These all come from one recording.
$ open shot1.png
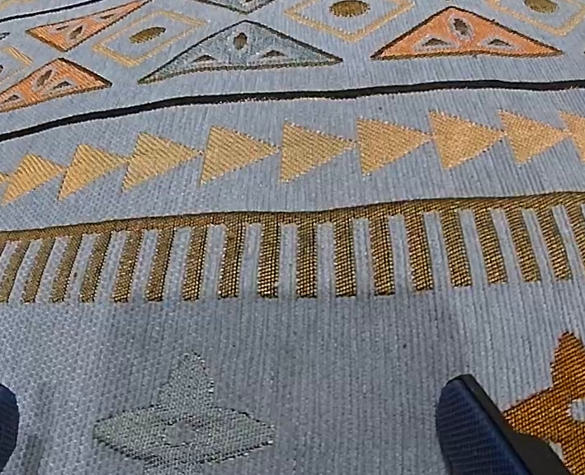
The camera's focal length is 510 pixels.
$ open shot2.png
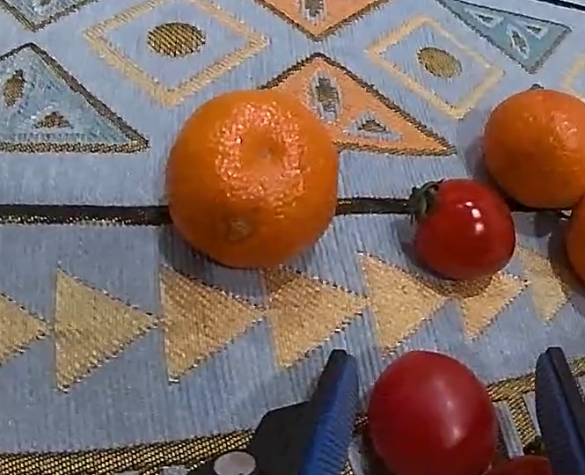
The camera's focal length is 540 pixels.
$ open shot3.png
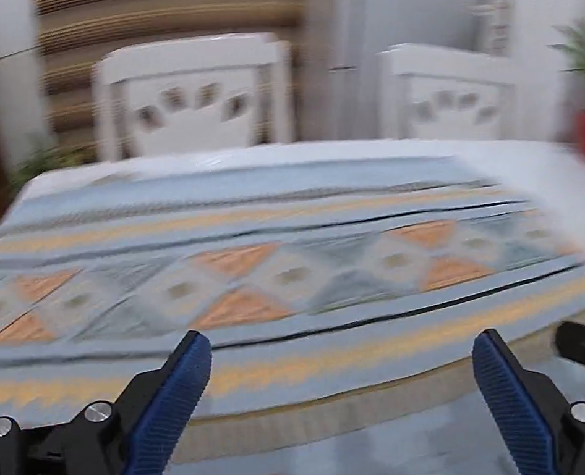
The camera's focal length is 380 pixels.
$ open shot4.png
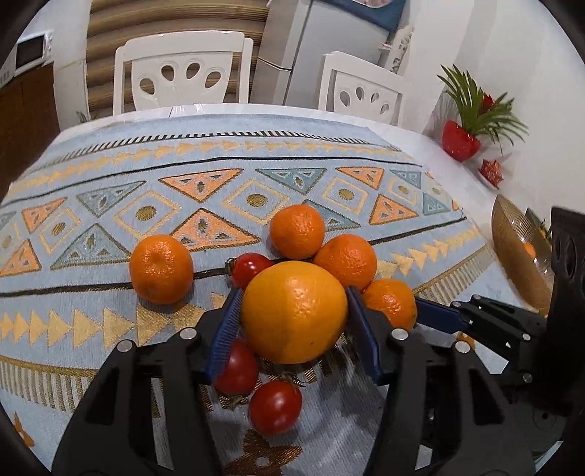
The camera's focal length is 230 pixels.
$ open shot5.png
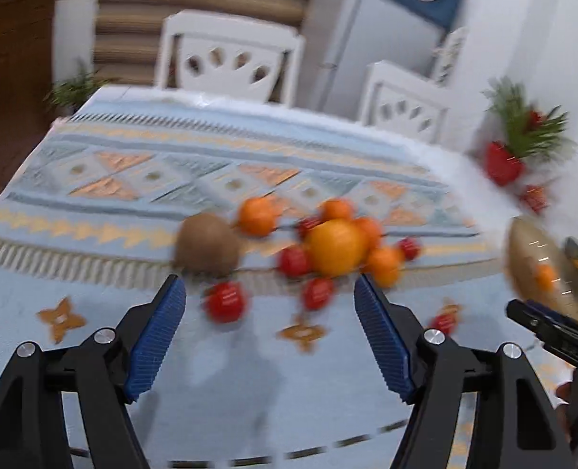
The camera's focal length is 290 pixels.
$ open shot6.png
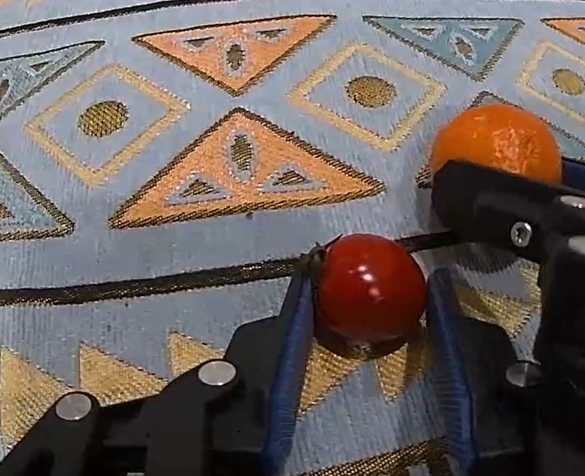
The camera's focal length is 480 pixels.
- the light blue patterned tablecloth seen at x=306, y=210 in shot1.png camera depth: 15.5 centimetres
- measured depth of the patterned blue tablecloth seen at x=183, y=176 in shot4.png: 19.8 centimetres
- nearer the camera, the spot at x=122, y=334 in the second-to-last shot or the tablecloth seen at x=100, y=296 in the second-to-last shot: The spot at x=122, y=334 in the second-to-last shot
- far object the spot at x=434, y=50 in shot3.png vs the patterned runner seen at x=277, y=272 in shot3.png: The spot at x=434, y=50 in shot3.png
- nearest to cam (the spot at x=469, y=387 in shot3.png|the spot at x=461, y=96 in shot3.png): The spot at x=469, y=387 in shot3.png
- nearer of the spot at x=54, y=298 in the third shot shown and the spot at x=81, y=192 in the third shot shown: The spot at x=54, y=298 in the third shot shown
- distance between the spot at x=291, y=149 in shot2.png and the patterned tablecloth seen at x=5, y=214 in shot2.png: 7.6 centimetres
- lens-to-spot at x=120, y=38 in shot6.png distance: 17.9 centimetres
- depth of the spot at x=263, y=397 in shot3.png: 24.4 centimetres
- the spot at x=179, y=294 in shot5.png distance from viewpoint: 10.7 centimetres
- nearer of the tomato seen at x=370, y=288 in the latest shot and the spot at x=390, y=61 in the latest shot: The tomato seen at x=370, y=288 in the latest shot
